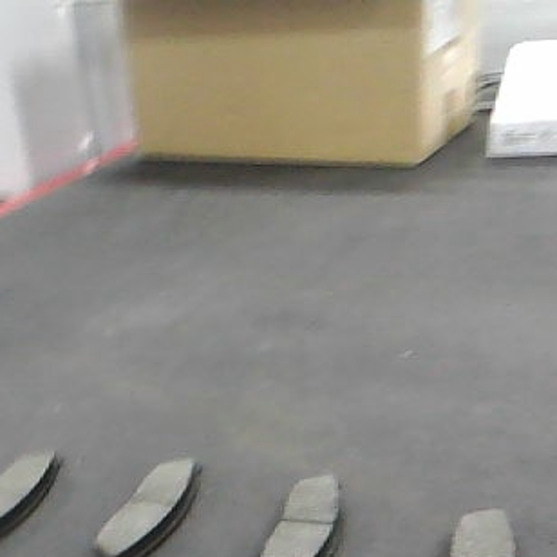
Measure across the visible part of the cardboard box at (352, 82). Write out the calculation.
Actual size ~ 50.3 cm
Opposite edges: (132, 82), (476, 82)
Apparent size = 476 - 132 = 344 px
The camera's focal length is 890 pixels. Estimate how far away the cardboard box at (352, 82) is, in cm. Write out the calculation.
Distance = focal length * actual size / apparent size = 890 * 50.3 / 344 = 130.1 cm
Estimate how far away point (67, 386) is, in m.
0.738
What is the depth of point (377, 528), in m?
0.528
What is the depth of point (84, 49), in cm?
143.8
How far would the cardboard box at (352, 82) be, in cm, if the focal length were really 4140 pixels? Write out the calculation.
Distance = focal length * actual size / apparent size = 4140 * 50.3 / 344 = 605.4 cm
